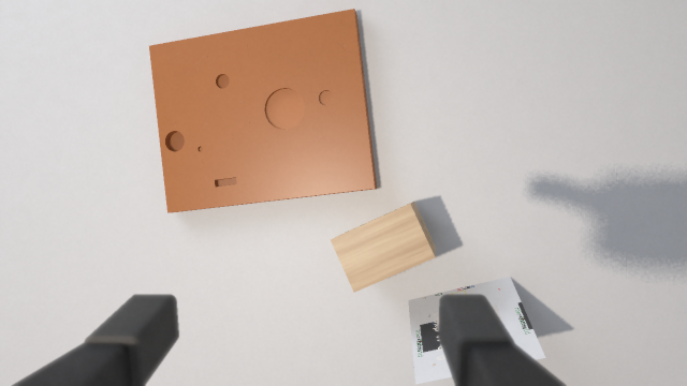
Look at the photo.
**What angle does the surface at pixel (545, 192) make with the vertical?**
90°.

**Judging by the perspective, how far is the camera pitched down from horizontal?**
80°.

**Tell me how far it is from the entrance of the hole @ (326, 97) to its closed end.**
0.3cm.

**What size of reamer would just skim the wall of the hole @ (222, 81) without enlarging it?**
1.3cm.

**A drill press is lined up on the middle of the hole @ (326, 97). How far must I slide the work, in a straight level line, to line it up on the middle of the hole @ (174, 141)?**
14.5cm.

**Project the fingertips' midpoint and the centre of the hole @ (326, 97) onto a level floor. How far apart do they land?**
12.4cm.

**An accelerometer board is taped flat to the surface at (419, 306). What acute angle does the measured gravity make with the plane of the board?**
22°.

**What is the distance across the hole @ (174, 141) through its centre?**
1.9cm.

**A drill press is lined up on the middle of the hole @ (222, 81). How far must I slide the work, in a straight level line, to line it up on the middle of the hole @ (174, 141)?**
7.0cm.

